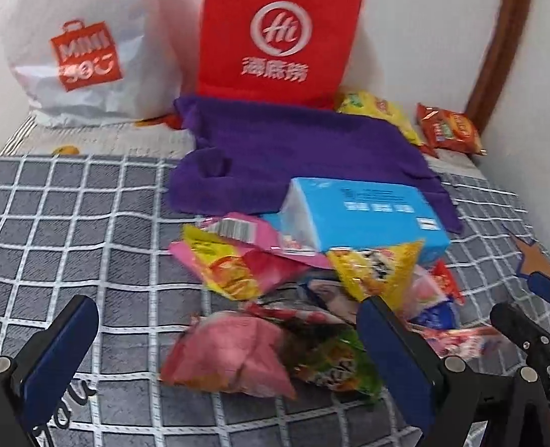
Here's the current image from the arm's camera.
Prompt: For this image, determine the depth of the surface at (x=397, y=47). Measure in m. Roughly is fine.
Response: Somewhere near 0.54 metres.

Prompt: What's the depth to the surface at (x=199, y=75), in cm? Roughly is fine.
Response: That's 41 centimetres.

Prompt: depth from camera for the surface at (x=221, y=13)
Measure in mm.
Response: 347 millimetres from the camera.

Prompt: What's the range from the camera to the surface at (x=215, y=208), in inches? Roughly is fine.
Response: Depth: 12 inches.

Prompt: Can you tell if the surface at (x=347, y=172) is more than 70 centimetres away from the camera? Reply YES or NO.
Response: NO.

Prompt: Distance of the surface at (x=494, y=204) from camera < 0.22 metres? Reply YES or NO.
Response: NO.

